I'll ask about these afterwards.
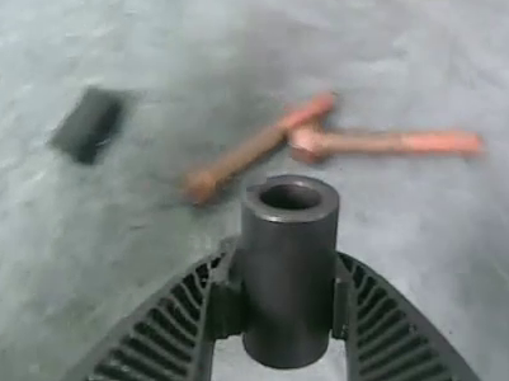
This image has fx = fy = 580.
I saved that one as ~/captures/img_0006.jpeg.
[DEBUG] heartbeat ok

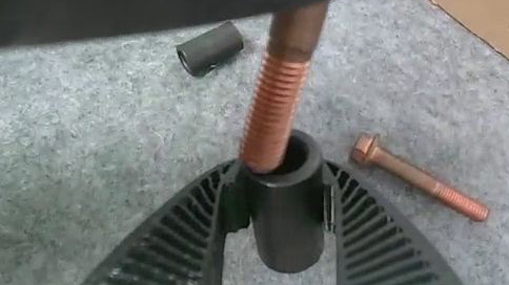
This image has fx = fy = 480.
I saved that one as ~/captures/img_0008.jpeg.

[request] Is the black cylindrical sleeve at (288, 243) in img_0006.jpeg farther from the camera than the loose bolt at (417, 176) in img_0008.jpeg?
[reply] no
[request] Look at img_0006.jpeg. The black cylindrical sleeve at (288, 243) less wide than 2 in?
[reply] yes
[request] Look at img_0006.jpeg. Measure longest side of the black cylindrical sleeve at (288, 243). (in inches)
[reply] 1.6 in
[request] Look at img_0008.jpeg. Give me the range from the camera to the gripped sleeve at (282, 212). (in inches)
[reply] 4.7 in
